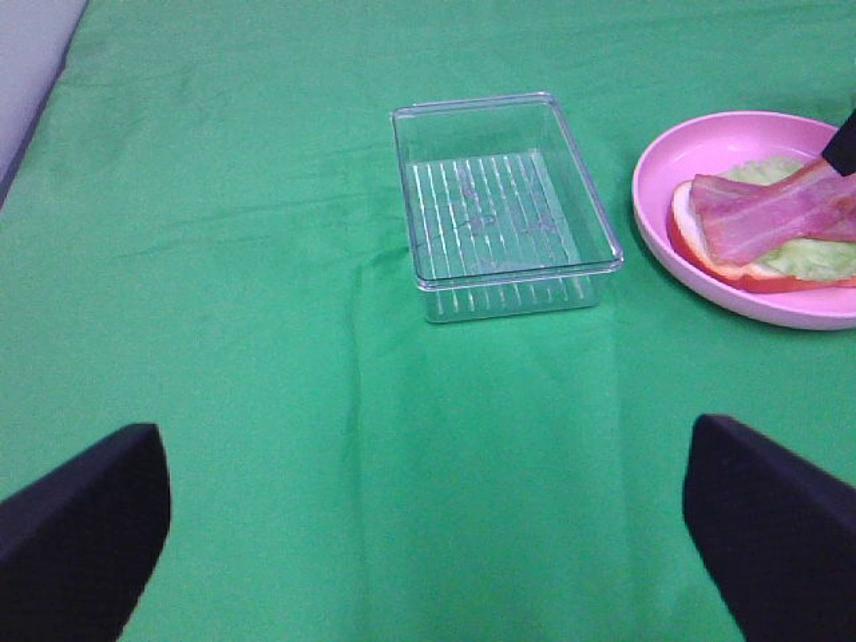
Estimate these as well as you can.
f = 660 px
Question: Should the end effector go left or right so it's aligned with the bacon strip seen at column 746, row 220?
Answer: right

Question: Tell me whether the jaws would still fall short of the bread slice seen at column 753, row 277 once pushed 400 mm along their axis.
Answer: no

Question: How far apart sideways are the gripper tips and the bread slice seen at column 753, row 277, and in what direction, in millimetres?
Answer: right 221 mm

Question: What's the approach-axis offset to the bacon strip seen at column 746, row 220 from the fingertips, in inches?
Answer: 13.5 in

